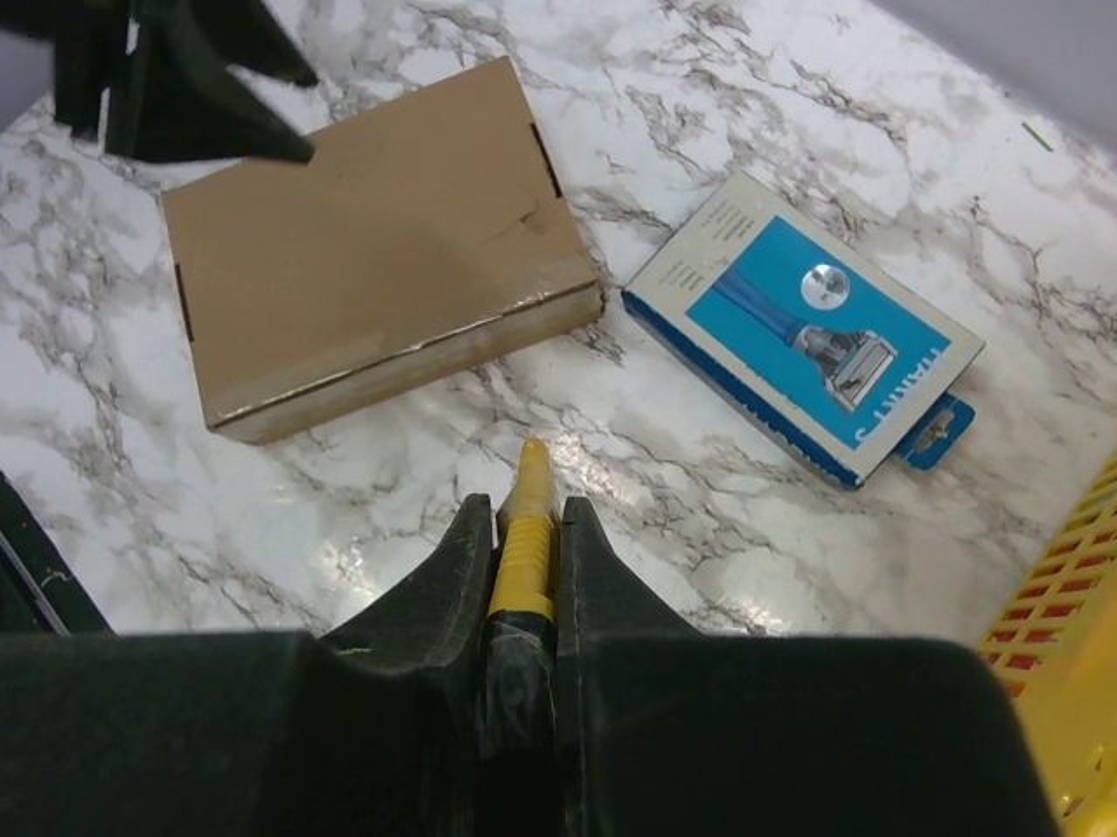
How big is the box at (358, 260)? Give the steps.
Real size ≈ 25.9 cm
Endpoints: (186, 325), (557, 186)
Size in the image = √((557 - 186)² + (325 - 186)²) = 396 px
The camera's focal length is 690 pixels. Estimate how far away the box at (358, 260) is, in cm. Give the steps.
Depth = focal length · real size / size in the image = 690 · 25.9 / 396 = 45.1 cm
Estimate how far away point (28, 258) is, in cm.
55.8
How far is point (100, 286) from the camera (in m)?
0.541
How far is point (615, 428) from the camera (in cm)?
45.4
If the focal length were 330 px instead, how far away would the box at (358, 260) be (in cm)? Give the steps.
Depth = focal length · real size / size in the image = 330 · 25.9 / 396 = 21.6 cm
